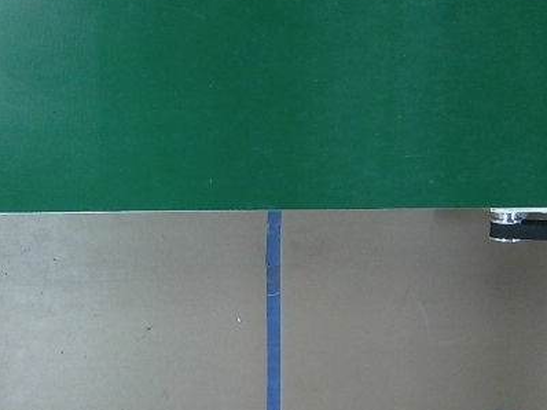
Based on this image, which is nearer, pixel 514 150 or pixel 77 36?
pixel 77 36

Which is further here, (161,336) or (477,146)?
(161,336)

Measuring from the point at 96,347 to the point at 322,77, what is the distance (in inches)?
10.25

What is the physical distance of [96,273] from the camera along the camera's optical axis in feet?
1.530

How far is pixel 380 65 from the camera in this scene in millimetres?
383

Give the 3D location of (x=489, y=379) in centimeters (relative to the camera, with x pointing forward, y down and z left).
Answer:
(49.4, 13.2, -16.4)

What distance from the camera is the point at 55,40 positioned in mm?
370

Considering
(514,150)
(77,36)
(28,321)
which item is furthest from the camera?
(28,321)

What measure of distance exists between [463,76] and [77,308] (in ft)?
1.024

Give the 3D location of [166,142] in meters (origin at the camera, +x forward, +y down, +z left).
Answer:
(0.381, -0.038, 0.064)

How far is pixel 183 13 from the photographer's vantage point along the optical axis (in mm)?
372

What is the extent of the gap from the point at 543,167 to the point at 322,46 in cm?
15.4

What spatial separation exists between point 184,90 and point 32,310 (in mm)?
213

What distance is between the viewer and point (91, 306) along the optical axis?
47.0 centimetres

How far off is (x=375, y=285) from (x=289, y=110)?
0.164 metres

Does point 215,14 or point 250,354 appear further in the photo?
point 250,354

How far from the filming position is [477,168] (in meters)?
0.395

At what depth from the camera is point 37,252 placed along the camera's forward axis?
18.18 inches

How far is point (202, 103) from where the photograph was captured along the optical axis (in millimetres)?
380

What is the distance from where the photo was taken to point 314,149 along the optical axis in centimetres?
38.7

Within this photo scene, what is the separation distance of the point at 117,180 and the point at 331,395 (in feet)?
0.775

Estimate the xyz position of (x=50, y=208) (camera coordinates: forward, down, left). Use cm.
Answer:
(38.1, 0.2, 13.5)

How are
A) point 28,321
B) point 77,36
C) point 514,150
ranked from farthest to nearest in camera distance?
point 28,321 → point 514,150 → point 77,36
